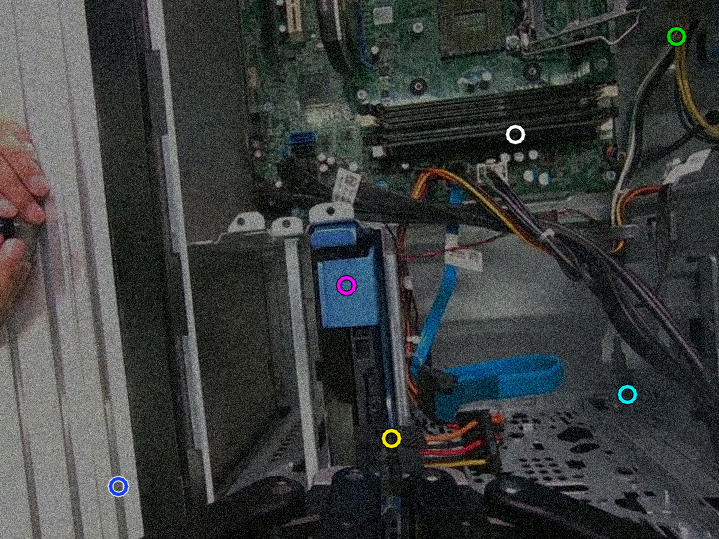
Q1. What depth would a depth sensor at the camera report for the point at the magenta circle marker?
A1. Around 17.2 centimeters

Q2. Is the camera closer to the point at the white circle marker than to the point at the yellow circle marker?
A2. No

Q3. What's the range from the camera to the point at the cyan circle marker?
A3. Around 30.6 centimeters

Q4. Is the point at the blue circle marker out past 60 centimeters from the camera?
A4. No

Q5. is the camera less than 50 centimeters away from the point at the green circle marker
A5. Yes

